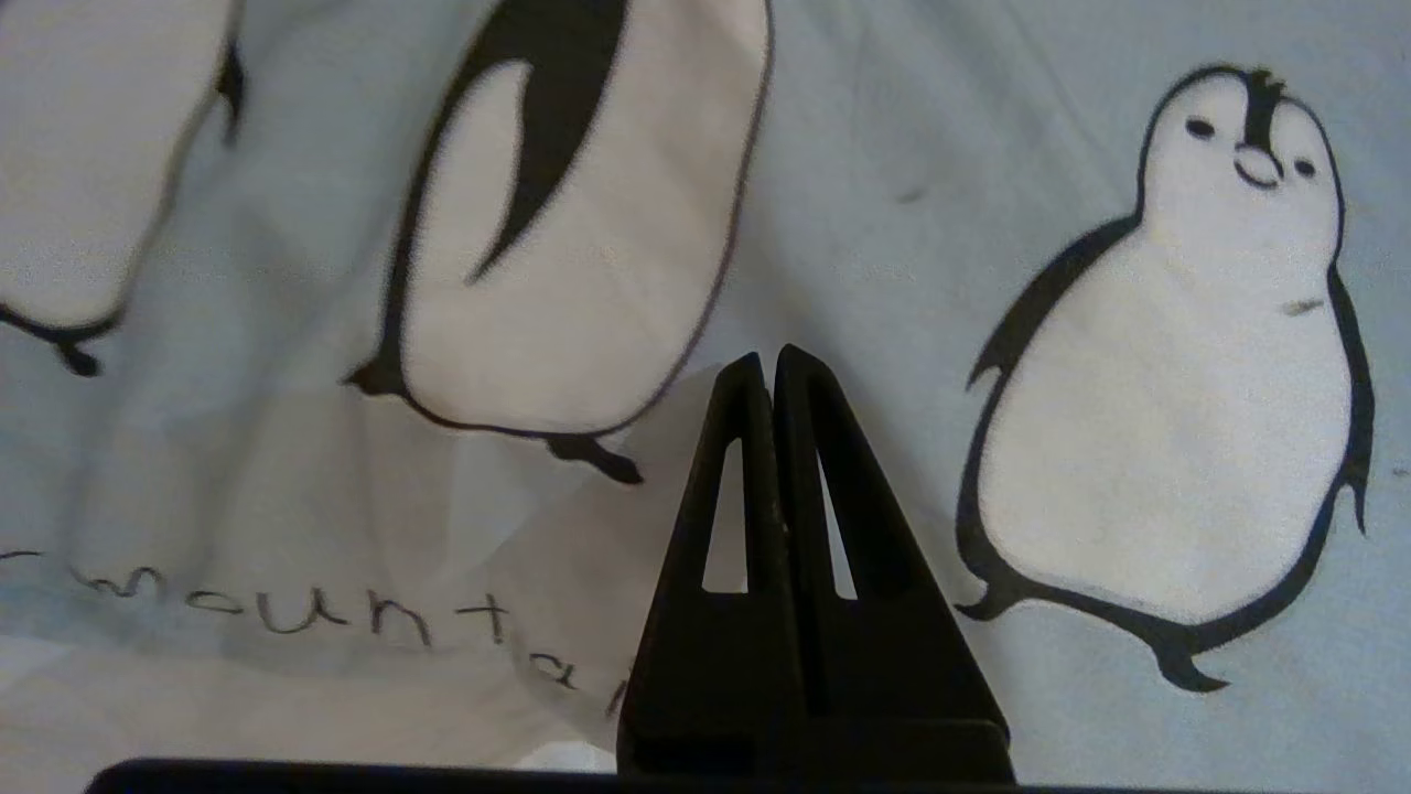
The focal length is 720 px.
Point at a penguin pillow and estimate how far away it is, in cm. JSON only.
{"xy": [1173, 442], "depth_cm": 12.7}
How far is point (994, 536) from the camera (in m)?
0.129
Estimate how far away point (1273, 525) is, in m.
0.126
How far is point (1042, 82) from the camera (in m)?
0.134
